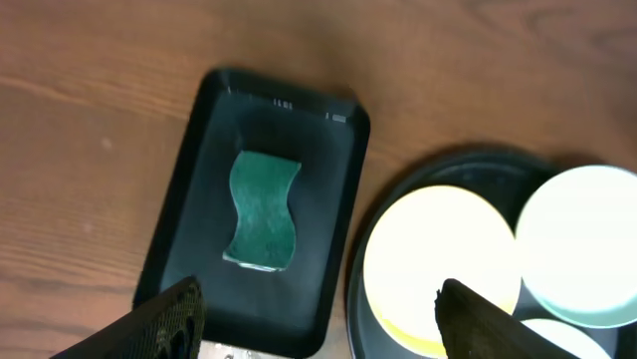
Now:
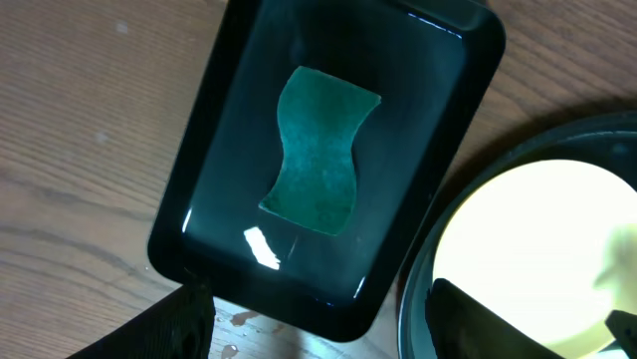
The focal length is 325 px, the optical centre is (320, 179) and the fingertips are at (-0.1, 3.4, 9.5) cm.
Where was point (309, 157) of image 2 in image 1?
[256, 213]
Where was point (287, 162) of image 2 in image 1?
[241, 220]
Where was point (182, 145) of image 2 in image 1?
[159, 219]
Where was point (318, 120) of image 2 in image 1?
[259, 185]
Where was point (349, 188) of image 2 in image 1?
[290, 231]
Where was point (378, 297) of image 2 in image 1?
[327, 312]
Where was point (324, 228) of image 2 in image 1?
[275, 264]
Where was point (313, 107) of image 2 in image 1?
[254, 176]
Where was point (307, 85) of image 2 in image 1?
[248, 162]
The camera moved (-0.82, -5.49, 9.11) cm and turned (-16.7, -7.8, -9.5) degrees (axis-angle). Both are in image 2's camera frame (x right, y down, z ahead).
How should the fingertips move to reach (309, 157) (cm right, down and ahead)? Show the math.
Match in image 1: (256, 213)
Lens distortion: small
Corrected for the turn = (256, 213) rotated by (16.7, 7.8, 9.5) degrees = (304, 111)
Shift in y = 111 − 157 = -46 px
Pixels from centre = 111 − 179 = -68 px
Depth = (focal length × move down − pixels from centre × move ahead) ÷ shift = (325 × (-5.49) − (-68) × 9.11) ÷ (-46) = (-1784.25 − (-619.48)) ÷ (-46) = -1164.77 ÷ (-46) = 25.3 cm
Right of the camera = (x − centre x) × depth ÷ focal length = (309 − 320) × 25.3 ÷ 325 = -0.9 cm
Down from the camera = (y − centre y) × depth ÷ focal length = (157 − 179) × 25.3 ÷ 325 = -1.7 cm
Offset = (right, down, depth) − fingertips = (-0.9, -1.7, 25.3) − (-0.1, 3.4, 9.5) = (-0.8, -5.1, 15.8) cm
Between the fingers? no
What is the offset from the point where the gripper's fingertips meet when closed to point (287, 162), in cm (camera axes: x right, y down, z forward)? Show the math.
Match in image 1: (241, 220)
Lens distortion: small
Corrected for the turn = (241, 220) rotated by (16.7, 7.8, 9.5) degrees = (288, 115)
Shift in y = 115 − 162 = -47 px
Pixels from centre = 115 − 179 = -64 px
Depth = (focal length × move down − pixels from centre × move ahead) ÷ shift = (325 × (-5.49) − (-64) × 9.11) ÷ (-47) = (-1784.25 − (-583.04)) ÷ (-47) = -1201.21 ÷ (-47) = 25.6 cm
Right of the camera = (x − centre x) × depth ÷ focal length = (287 − 320) × 25.6 ÷ 325 = -2.6 cm
Down from the camera = (y − centre y) × depth ÷ focal length = (162 − 179) × 25.6 ÷ 325 = -1.3 cm
Offset = (right, down, depth) − fingertips = (-2.6, -1.3, 25.6) − (-0.1, 3.4, 9.5) = (-2.5, -4.7, 16.1) cm
Between the fingers? no
